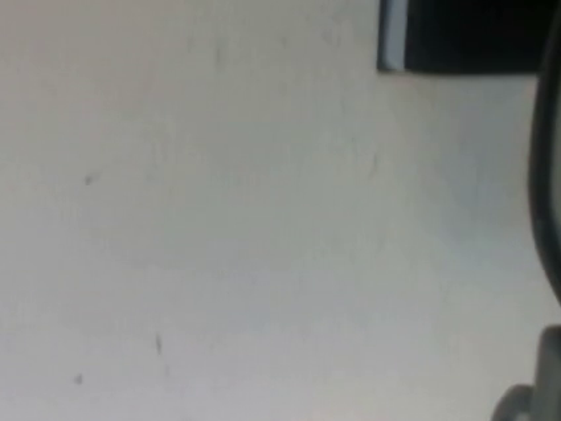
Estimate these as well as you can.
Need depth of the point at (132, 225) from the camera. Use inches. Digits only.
8.5
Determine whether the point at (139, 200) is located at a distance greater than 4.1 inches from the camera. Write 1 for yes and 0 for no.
1
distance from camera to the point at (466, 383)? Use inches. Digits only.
9.2
